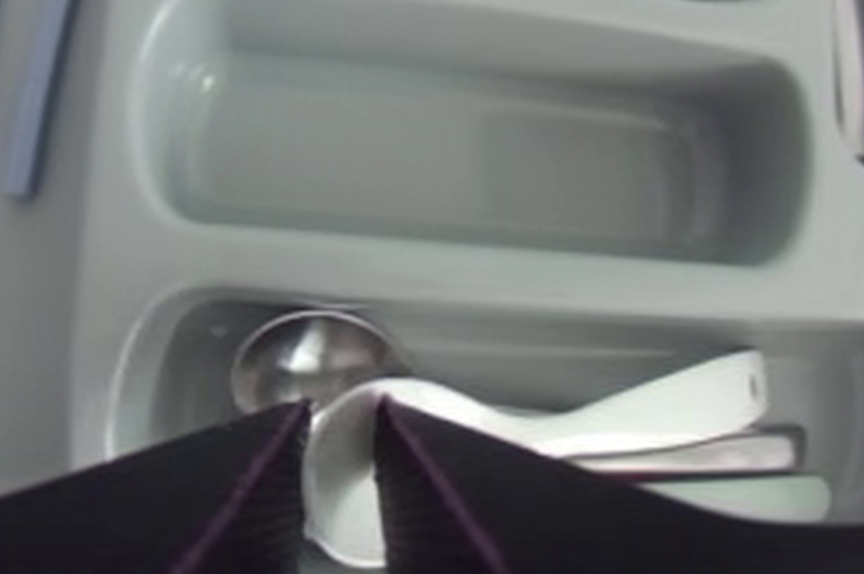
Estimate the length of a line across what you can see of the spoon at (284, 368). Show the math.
True size ≈ 2.8 cm
Edge pixels: (233, 389), (375, 331)
Size in the image = √((375 − 233)² + (389 − 331)²) = 153 px
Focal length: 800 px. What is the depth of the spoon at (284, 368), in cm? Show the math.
Distance from the camera = focal length × true size / size in the image = 800 × 2.8 / 153 = 14.6 cm
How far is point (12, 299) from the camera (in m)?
0.163
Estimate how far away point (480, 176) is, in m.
0.166
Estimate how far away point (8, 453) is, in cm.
15.8
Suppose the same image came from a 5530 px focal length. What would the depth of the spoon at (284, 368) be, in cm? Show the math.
Distance from the camera = focal length × true size / size in the image = 5530 × 2.8 / 153 = 101.2 cm
